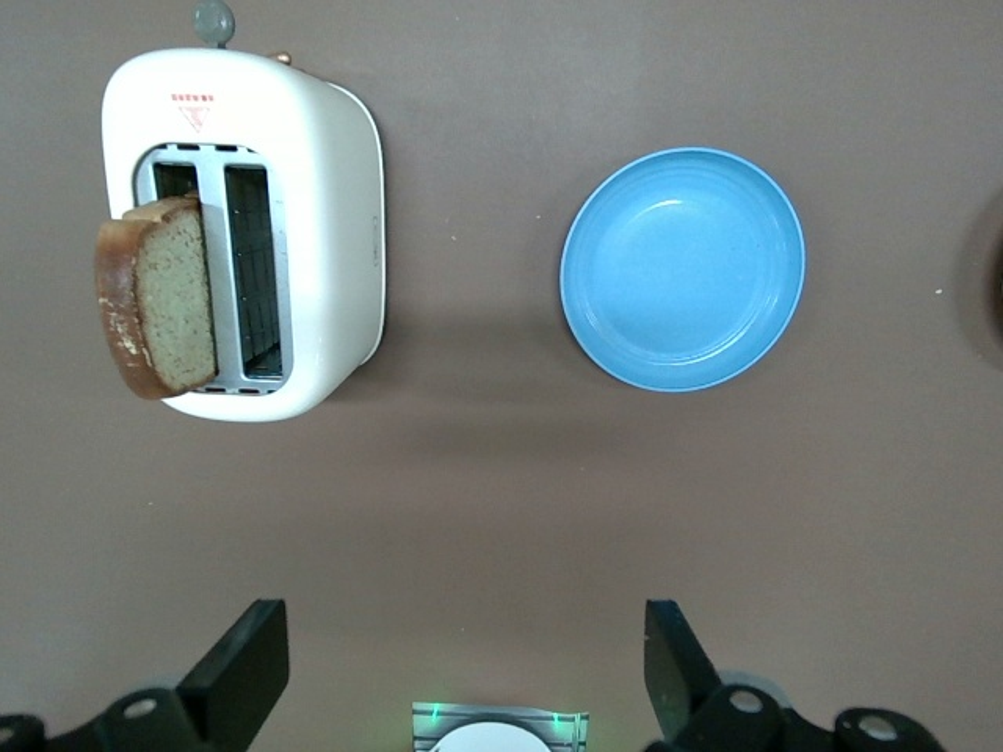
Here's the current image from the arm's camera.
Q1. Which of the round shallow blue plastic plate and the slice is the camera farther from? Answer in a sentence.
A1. The round shallow blue plastic plate sits farther back.

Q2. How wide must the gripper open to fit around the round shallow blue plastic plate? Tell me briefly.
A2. Close to 19.5 cm.

